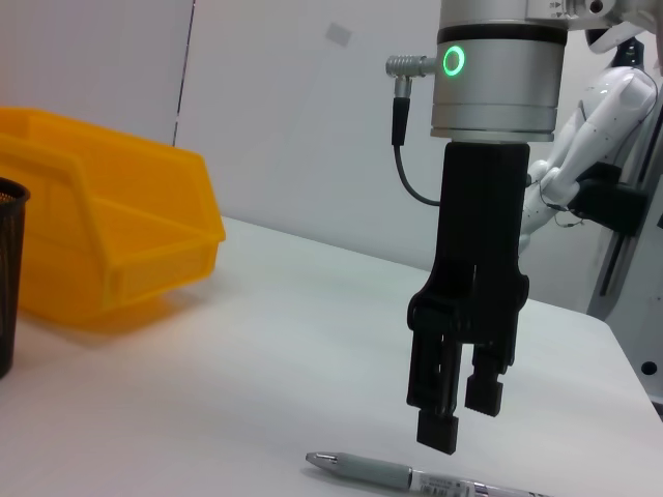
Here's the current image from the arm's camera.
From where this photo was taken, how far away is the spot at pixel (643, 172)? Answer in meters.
1.985 meters
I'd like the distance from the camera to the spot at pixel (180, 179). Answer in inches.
20.6 inches
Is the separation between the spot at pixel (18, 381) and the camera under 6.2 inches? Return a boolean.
false
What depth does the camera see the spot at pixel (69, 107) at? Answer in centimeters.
77.0 centimeters
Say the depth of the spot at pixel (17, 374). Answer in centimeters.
37.1 centimeters
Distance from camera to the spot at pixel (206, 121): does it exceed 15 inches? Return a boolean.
true
